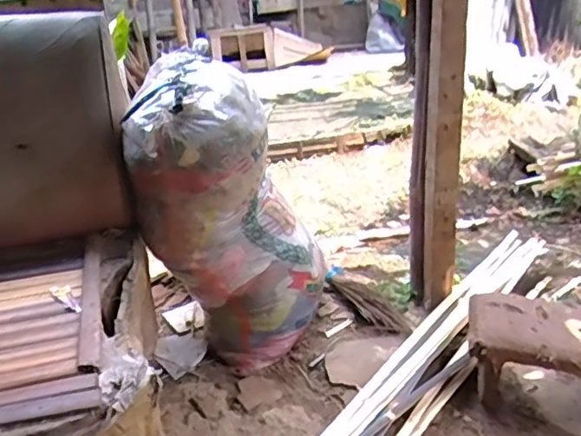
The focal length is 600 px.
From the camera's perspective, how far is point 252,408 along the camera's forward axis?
1231mm

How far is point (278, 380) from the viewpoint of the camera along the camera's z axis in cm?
130.6

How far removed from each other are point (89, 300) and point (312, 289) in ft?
1.857

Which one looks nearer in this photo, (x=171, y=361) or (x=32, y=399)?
(x=32, y=399)

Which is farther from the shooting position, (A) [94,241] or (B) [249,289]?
(B) [249,289]

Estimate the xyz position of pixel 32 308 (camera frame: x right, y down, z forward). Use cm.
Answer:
(-40.6, 14.3, 94.1)

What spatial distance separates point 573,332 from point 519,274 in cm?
60.0

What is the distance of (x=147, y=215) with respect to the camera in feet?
3.898

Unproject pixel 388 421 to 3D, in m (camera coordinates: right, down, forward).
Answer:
(0.181, 0.374, 1.100)

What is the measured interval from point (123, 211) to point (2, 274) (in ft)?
0.844

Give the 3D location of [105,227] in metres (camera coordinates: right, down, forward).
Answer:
(-0.370, 0.020, 1.195)

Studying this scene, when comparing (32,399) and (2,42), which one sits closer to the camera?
(32,399)

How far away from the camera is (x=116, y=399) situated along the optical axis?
2.409ft

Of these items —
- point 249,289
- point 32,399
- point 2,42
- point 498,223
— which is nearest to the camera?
point 32,399

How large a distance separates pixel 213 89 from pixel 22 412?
63.1 cm

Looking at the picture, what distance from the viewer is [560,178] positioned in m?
2.346

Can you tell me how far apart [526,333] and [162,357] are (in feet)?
2.602

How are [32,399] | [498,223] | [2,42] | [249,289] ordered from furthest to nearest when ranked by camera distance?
[498,223] → [249,289] → [2,42] → [32,399]

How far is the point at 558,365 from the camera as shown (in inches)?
44.54

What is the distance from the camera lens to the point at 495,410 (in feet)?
3.988

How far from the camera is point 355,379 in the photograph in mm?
1302

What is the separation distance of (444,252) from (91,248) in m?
0.833

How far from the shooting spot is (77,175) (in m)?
1.147
